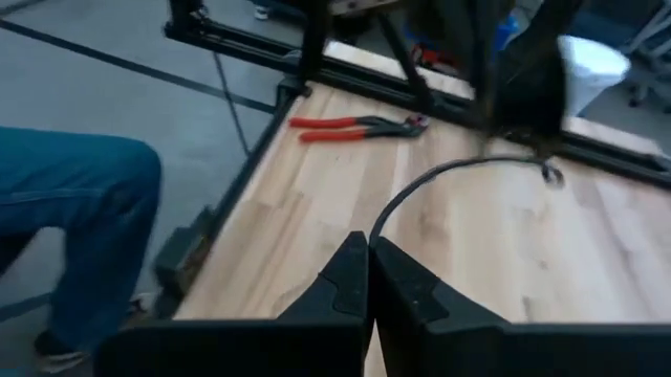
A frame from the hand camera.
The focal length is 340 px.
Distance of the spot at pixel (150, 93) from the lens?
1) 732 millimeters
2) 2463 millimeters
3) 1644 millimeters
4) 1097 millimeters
3
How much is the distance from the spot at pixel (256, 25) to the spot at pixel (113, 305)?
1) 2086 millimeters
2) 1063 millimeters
1
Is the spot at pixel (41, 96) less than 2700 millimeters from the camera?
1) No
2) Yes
2
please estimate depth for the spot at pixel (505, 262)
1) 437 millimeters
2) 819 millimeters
1
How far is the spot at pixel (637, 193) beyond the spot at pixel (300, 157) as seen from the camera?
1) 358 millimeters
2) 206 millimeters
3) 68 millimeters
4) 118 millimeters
4
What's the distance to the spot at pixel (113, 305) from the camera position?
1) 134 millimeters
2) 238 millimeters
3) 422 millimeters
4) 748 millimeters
4
